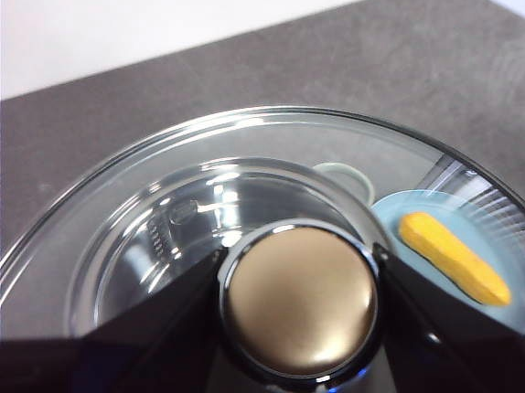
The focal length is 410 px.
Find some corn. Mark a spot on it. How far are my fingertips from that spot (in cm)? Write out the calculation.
Where the fingertips would meet: pixel (299, 258), depth ~ 13.3 cm
Corn: pixel (454, 258), depth ~ 45.1 cm
Forward = object depth - fingertip depth = 45.1 - 13.3 = 31.8 cm
Right of the fingertips ~ 16.7 cm
Down from the fingertips ~ 6.4 cm
Total distance = sqrt(forward**2 + right**2 + down**2) = sqrt(31.8**2 + 16.7**2 + 6.4**2) = 36.5 cm
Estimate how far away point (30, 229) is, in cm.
17.5
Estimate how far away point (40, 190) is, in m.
0.514
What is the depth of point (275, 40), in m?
0.778
